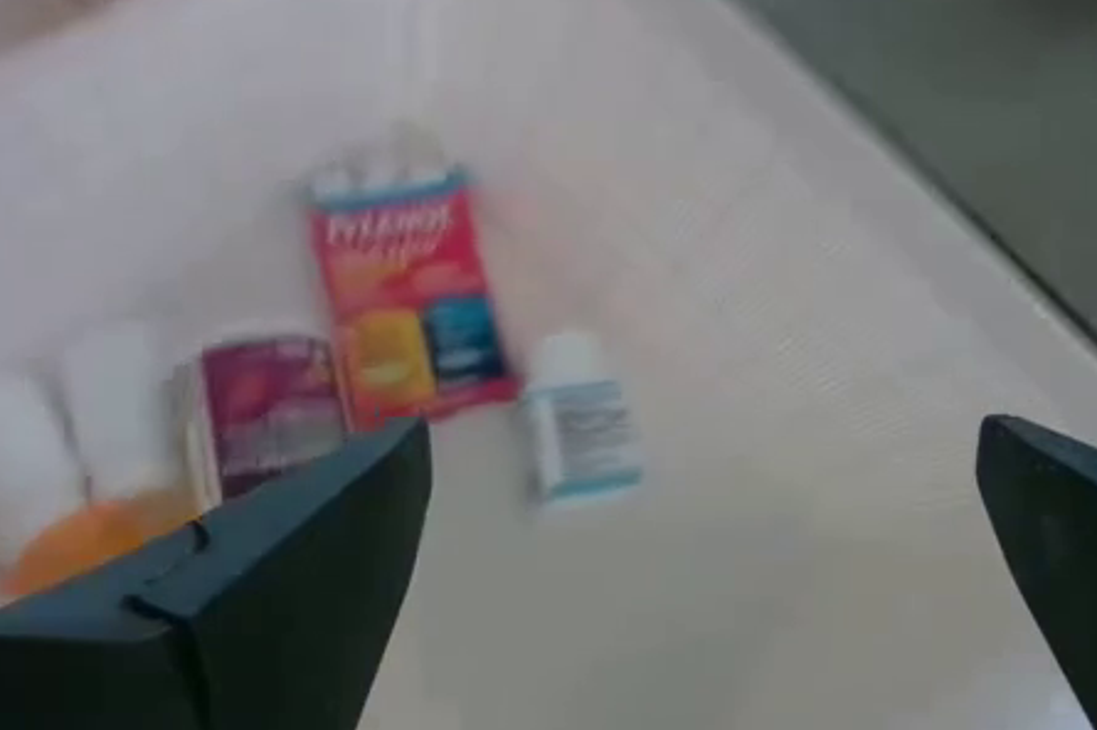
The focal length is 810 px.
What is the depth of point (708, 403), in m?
0.418
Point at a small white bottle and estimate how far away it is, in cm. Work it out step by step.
Location: (585, 432)
Endpoints: (563, 332), (592, 492)
Span in the image = sqrt((592 - 563)^2 + (492 - 332)^2) = 163 px
Real span: about 8.2 cm
Depth = focal length * real span / span in the image = 810 * 8.2 / 163 = 40.7 cm
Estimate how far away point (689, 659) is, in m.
0.395
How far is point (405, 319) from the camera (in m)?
0.389
